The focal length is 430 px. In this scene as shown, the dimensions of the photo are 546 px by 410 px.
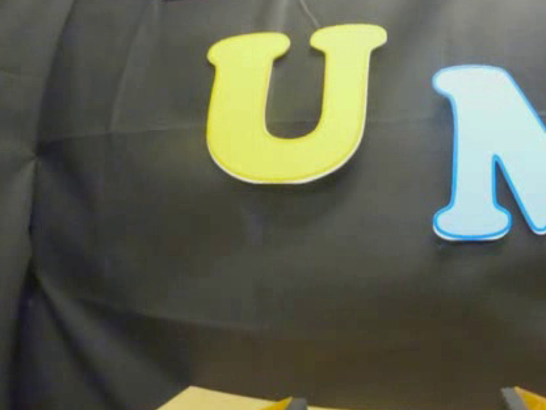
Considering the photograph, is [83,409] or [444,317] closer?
[444,317]

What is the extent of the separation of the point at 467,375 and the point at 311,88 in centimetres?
67.0

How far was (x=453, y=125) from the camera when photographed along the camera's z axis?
0.67 meters

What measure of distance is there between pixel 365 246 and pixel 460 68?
398mm

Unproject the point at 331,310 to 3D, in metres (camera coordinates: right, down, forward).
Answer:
(0.099, 0.215, 0.726)

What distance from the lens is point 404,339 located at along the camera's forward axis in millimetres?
682

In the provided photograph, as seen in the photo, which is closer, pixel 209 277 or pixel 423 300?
pixel 423 300

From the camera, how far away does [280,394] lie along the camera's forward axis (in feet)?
2.51

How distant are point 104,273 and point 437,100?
804 millimetres

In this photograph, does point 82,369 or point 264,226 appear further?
point 82,369

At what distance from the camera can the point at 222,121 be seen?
2.621 feet

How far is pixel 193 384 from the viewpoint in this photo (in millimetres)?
829

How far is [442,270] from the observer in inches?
25.99

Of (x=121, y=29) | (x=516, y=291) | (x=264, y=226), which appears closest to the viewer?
(x=516, y=291)

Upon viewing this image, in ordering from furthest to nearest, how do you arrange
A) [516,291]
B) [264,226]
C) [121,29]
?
1. [121,29]
2. [264,226]
3. [516,291]

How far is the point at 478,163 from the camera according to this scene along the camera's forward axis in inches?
25.00

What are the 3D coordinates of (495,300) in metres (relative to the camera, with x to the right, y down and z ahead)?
(0.366, 0.185, 0.615)

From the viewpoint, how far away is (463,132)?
2.119 feet

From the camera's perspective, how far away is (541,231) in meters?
0.59

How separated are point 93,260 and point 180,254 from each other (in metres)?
0.25

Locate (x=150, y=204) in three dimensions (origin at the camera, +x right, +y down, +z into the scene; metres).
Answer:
(-0.259, -0.003, 0.852)

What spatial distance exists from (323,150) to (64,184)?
2.086 feet

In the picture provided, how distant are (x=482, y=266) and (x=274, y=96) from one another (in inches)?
20.29
